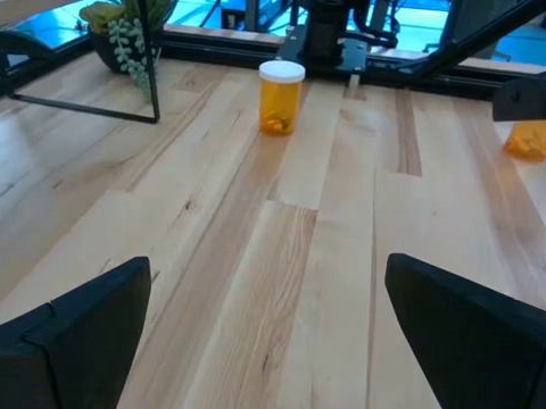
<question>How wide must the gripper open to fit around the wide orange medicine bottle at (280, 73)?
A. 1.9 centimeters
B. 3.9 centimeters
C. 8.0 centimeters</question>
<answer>B</answer>
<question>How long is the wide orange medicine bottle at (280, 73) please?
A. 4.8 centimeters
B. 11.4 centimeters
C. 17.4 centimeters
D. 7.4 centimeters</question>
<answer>D</answer>
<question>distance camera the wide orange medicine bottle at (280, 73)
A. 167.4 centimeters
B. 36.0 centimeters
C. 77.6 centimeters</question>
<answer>B</answer>
